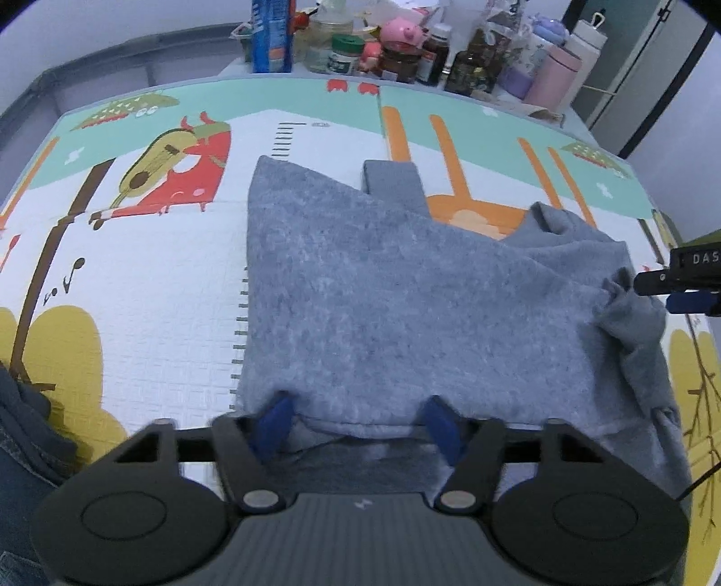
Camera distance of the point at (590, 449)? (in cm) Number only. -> 7.3
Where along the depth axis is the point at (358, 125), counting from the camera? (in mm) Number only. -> 374
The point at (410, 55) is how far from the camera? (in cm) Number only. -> 39.6
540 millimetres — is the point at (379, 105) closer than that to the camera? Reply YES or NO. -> YES.
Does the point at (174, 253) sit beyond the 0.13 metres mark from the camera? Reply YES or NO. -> YES.
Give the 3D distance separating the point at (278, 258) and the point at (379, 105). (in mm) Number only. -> 336
